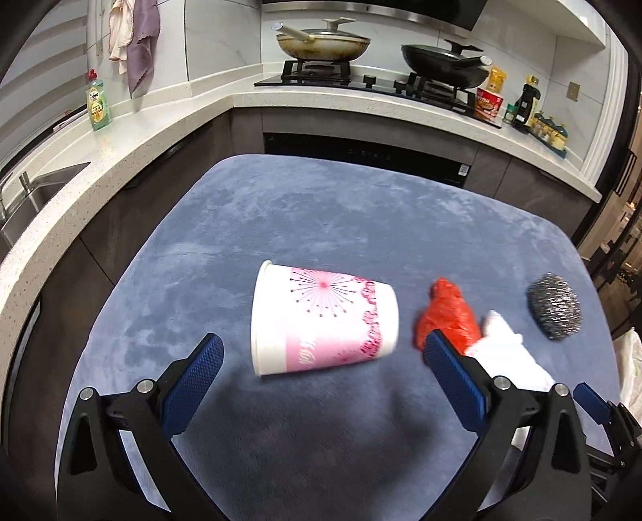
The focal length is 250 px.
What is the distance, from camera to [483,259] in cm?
24.3

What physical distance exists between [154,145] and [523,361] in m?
0.562

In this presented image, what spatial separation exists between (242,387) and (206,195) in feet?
0.790

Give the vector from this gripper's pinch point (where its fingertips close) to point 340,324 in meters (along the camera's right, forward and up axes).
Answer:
(0.010, 0.005, -0.001)

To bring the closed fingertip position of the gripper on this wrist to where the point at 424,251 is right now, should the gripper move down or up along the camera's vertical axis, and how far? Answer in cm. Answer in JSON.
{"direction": "up", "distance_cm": 4.3}

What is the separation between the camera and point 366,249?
240 millimetres

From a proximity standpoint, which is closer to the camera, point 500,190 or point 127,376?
point 127,376

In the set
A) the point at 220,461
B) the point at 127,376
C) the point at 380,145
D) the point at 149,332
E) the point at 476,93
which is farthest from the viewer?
the point at 476,93

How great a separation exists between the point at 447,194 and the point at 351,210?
0.551ft

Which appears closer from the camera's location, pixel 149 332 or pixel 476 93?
pixel 149 332

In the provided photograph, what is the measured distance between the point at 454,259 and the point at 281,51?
117.1 centimetres

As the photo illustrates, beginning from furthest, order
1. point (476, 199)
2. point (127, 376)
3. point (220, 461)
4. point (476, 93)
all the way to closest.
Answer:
point (476, 93)
point (476, 199)
point (127, 376)
point (220, 461)

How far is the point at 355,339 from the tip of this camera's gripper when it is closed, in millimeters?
22

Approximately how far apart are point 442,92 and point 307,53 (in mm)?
480

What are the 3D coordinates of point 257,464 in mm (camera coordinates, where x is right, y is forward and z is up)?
(-40, 111, -128)

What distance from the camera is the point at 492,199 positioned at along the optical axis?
34.2 cm

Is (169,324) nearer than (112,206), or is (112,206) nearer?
(169,324)

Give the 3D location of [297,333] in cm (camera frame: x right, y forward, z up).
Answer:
(-1.3, 12.9, -4.0)

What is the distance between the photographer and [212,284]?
0.656 ft

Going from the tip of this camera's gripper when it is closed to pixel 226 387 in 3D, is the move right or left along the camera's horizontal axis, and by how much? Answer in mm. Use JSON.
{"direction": "left", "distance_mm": 65}

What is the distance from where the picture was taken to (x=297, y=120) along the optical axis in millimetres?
564

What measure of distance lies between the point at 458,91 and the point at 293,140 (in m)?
0.676

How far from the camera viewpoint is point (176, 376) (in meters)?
0.071

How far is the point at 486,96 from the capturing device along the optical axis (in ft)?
2.168

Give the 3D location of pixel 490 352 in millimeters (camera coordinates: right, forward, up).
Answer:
(117, 133, -64)

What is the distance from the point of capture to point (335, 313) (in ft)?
0.451

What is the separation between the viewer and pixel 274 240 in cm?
24.0
